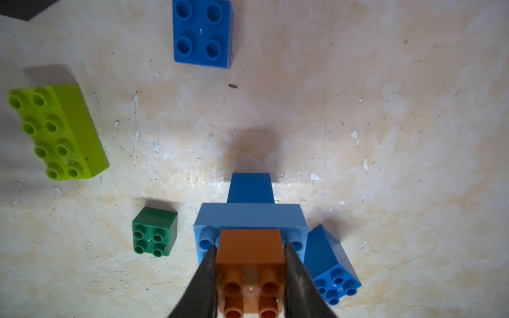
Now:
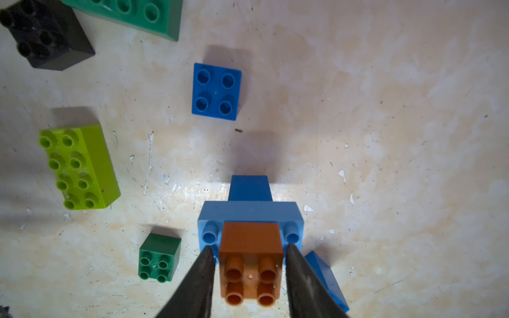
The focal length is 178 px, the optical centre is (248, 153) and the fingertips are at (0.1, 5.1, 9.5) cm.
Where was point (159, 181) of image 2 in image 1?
[148, 149]
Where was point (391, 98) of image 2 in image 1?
[419, 35]
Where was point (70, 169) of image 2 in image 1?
[46, 134]
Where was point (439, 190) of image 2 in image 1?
[472, 152]
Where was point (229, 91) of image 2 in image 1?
[216, 28]
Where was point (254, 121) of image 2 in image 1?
[251, 74]
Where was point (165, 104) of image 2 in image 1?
[147, 56]
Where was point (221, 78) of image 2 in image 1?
[205, 10]
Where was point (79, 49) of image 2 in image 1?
out of view
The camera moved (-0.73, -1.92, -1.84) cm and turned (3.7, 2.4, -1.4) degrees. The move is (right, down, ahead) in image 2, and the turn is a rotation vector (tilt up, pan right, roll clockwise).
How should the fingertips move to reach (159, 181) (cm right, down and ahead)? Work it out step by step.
Match in image 1: (148, 149)
Lens distortion: small, but non-square pixels can throw off triangulation
Estimated depth: about 16.2 cm
Right of the camera = (x - centre x) * depth / focal length = (159 - 248) * 16.2 / 178 = -8.1 cm
Down from the camera = (y - centre y) * depth / focal length = (181 - 153) * 16.2 / 178 = 2.5 cm
Offset = (right, down, depth) - fingertips = (-8.1, 2.5, 16.2) - (0.1, 5.1, 9.5) = (-8.2, -2.6, 6.7) cm
If I closed now, would that point be between the fingertips? no
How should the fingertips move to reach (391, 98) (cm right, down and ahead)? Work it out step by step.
Match in image 1: (419, 35)
Lens distortion: small
With the camera's turn undone = (419, 35) rotated by (-3.7, -2.4, 1.4) degrees = (402, 59)
Parallax in y = 59 - 98 = -39 px
Pixels from centre = 59 - 153 = -94 px
Depth = (focal length * move down - pixels from centre * move ahead) / parallax = (178 * (-1.92) - (-94) * (-1.84)) / (-39) = (-341.76 - 172.96) / (-39) = -514.72 / (-39) = 13.2 cm
Right of the camera: about 10.6 cm
Down from the camera: about -3.8 cm
Offset = (right, down, depth) - fingertips = (10.6, -3.8, 13.2) - (0.1, 5.1, 9.5) = (10.5, -8.9, 3.7) cm
If I closed now, would that point be between the fingertips? no
